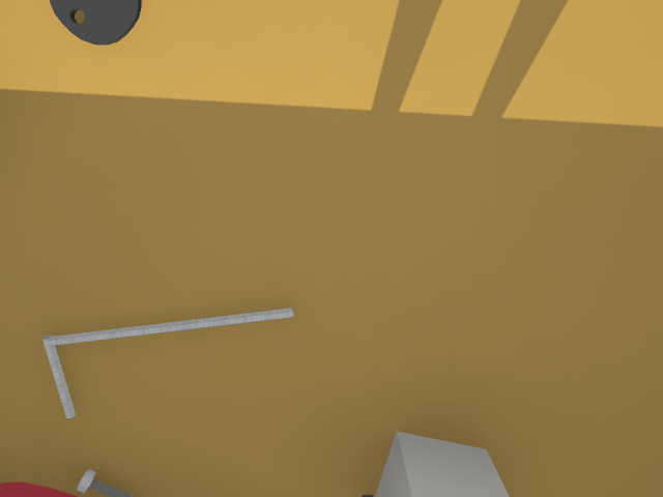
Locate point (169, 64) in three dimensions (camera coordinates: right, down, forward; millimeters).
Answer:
(-47, -54, 151)

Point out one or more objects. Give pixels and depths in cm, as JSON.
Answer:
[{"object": "bolt", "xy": [97, 486], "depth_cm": 18.6}, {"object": "hex key", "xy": [142, 330], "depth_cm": 17.1}]

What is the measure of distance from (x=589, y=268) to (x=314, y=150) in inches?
3.92

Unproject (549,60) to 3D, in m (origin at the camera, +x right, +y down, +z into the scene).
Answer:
(0.065, -0.056, 0.153)

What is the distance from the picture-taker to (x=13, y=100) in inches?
6.00

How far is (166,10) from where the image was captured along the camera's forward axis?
5.77 inches

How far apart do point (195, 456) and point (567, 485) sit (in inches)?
5.54

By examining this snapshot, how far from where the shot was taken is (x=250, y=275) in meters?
0.170

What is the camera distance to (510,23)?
0.150 metres

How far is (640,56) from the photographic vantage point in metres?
0.154

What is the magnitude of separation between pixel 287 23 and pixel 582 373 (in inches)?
6.04

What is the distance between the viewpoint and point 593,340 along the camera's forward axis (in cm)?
18.0

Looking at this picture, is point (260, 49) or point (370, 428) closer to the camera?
point (260, 49)

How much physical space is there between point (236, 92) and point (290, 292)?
0.065 m

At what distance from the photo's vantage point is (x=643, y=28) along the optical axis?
15.2 centimetres

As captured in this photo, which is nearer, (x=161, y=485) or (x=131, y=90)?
(x=131, y=90)

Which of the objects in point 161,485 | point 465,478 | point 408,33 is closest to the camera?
point 408,33

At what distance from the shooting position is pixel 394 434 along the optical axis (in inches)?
7.43
